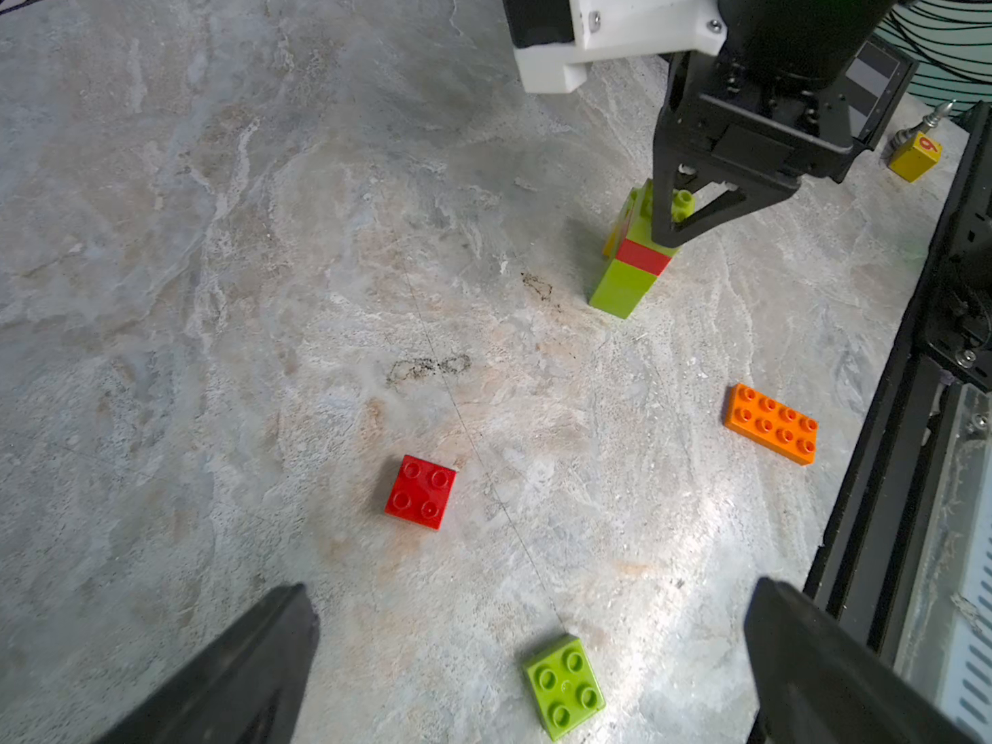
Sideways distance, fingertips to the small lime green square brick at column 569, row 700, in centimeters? 2.2 cm right.
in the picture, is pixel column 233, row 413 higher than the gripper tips Yes.
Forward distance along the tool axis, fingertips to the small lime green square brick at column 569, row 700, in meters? 0.073 m.
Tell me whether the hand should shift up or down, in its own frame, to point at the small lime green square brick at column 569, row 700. Down.
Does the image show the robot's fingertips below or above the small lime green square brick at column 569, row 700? Above.
